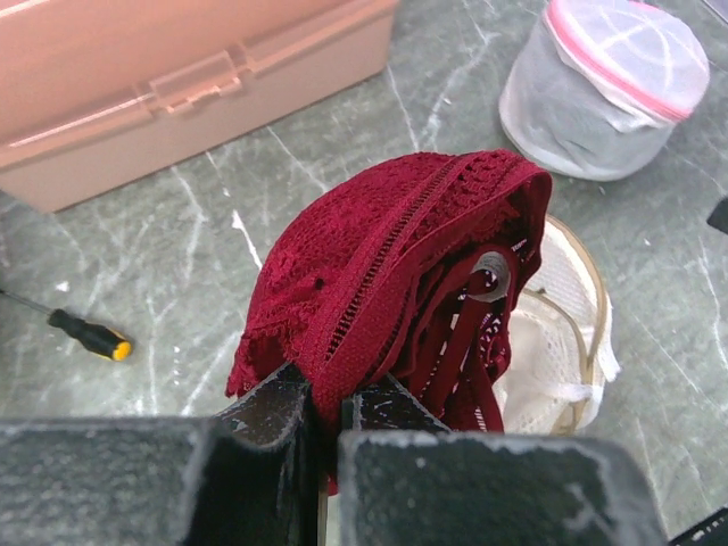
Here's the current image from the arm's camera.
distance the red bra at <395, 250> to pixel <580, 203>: 44.3 cm.
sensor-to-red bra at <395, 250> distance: 10.3 cm.
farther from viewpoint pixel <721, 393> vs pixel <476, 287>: Pixel <721, 393>.
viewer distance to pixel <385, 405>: 8.4 cm.
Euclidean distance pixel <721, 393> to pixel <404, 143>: 37.1 cm.
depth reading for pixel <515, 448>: 3.3 cm.
